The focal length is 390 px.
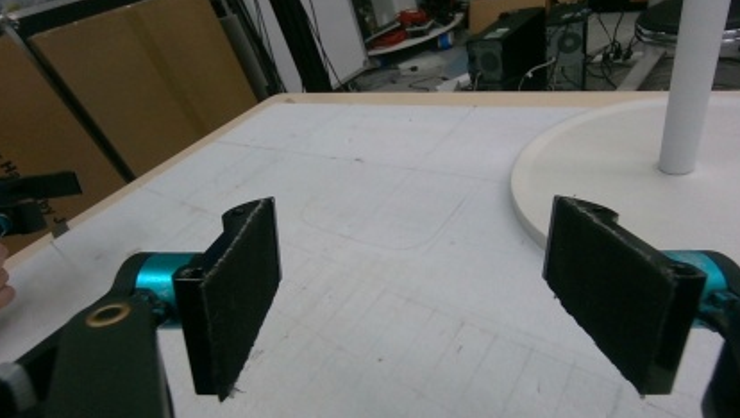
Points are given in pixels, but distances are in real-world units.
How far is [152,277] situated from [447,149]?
33.3 cm

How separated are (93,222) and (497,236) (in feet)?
1.687

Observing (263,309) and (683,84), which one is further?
(683,84)

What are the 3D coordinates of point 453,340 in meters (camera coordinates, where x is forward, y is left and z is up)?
(0.213, -0.046, -0.072)

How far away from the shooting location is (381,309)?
0.247 metres

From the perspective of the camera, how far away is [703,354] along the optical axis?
0.555 ft

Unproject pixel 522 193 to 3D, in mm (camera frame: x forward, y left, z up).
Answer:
(272, -107, 11)

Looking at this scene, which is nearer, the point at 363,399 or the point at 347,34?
the point at 363,399

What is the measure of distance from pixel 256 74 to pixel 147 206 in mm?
1919

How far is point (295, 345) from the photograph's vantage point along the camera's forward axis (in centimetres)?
24.4

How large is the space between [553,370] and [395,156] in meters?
0.259

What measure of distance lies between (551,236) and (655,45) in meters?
1.129

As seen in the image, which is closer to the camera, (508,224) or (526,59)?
(508,224)

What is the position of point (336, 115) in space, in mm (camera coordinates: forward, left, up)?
(546, 46, 132)

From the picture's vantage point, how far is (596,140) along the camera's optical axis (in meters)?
0.294

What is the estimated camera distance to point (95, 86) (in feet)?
5.539

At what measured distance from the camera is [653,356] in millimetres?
67

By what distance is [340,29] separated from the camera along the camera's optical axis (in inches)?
98.26

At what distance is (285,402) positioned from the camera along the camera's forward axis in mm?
215

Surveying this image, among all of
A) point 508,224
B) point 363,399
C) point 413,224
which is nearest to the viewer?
point 363,399

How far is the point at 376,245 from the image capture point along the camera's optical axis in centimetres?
29.8

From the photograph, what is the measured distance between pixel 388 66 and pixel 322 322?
108.37 inches

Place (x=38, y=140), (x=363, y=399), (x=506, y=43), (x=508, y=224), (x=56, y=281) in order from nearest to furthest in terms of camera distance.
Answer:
(x=363, y=399) < (x=508, y=224) < (x=56, y=281) < (x=506, y=43) < (x=38, y=140)
